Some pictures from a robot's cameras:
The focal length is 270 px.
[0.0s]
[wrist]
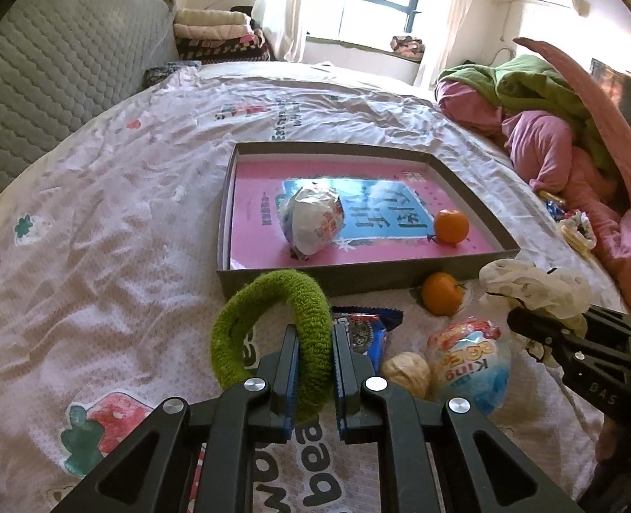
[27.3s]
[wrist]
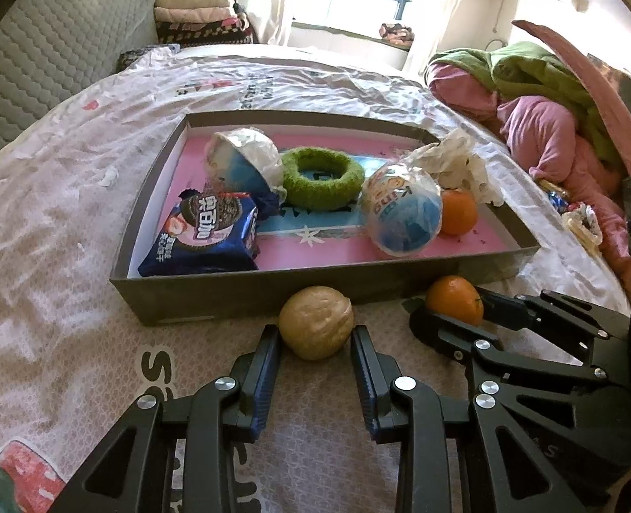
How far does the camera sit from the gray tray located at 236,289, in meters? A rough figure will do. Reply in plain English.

I'd estimate 0.11 m.

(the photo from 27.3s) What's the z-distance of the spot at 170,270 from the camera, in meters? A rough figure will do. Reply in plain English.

0.12 m from the camera.

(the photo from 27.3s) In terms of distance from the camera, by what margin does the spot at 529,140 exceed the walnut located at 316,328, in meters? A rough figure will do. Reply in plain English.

The spot at 529,140 sits 0.36 m further back.

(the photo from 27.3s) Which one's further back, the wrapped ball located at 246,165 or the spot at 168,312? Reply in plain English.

The wrapped ball located at 246,165 is the more distant one.

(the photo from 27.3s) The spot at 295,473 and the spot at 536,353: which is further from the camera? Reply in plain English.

The spot at 536,353 is the farther one.

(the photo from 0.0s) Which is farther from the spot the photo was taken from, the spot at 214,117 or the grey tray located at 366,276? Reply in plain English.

Probably the spot at 214,117.

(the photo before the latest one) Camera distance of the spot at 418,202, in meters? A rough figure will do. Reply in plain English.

0.32 m from the camera.

